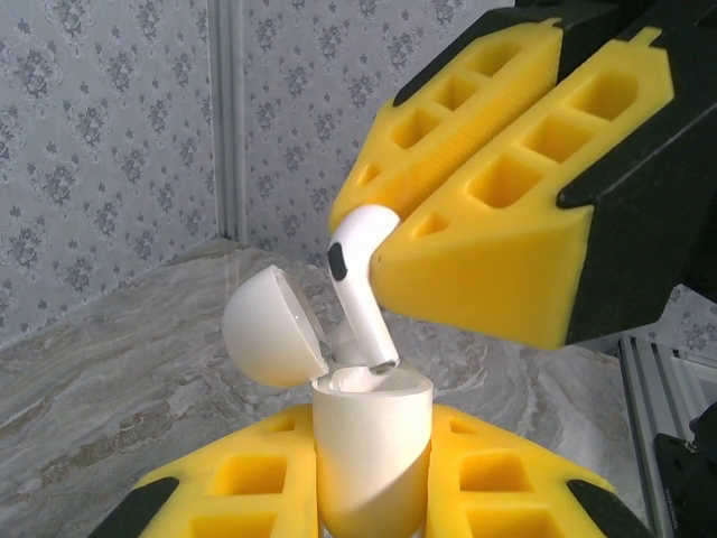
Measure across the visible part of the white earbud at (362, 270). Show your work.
Real span ~ 2.9 cm
Edge pixels: (362, 354), (363, 206)
Span in pixels = sqrt((363 - 362)**2 + (354 - 206)**2) = 148 px
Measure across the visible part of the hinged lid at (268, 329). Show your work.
Real span ~ 2.0 cm
Edge pixels: (241, 286), (303, 383)
Span in pixels = sqrt((303 - 241)**2 + (383 - 286)**2) = 115 px
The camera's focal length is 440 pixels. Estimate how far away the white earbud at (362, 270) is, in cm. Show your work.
Distance from the camera = focal length * real span / span in pixels = 440 * 2.9 / 148 = 8.6 cm
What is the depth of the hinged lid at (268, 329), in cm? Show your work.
Distance from the camera = focal length * real span / span in pixels = 440 * 2.0 / 115 = 7.7 cm
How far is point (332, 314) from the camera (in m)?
0.65
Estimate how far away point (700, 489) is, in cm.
40.2
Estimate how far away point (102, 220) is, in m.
0.62
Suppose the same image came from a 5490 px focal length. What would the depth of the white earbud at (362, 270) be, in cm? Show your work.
Distance from the camera = focal length * real span / span in pixels = 5490 * 2.9 / 148 = 107.6 cm
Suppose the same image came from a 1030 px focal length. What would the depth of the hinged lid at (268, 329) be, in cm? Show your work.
Distance from the camera = focal length * real span / span in pixels = 1030 * 2.0 / 115 = 17.9 cm
